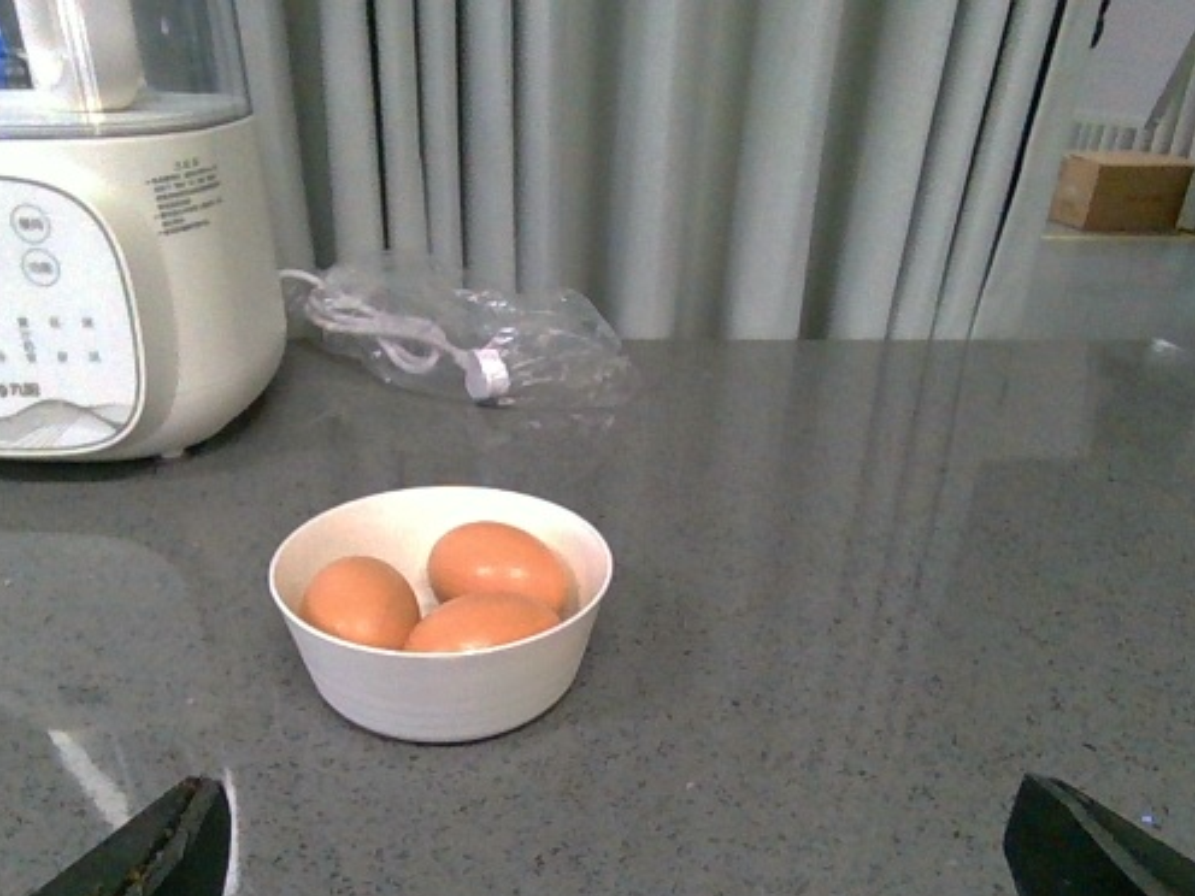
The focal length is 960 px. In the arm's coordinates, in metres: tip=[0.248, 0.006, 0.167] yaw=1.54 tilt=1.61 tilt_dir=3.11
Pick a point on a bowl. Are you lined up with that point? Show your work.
Bowl: at (442, 682)
Going straight down, the gripper lands: below the picture
Gap right in the picture ≈ -0.036 m
Gap up in the picture ≈ 0.168 m
Picture right, in the arm's axes = (cos(yaw), sin(yaw)) = (cos(1.54), sin(1.54)) = (0.031, 1.000)
Picture up, in the arm's axes = (-sin(yaw), cos(yaw)) = (-1.000, 0.031)
Move = gap right × picture right + gap up × picture up = -0.036 × (0.031, 1.000) + 0.168 × (-1.000, 0.031) = (-0.169, -0.031) m
Target = tip + move = (0.248, 0.006) + (-0.169, -0.031) = (0.079, -0.025) m
Length of the move = √((-0.169)² + (-0.031)²) = 0.172 m
Lined up (within 0.02 m)? 0.172 ≥ 0.02, so no
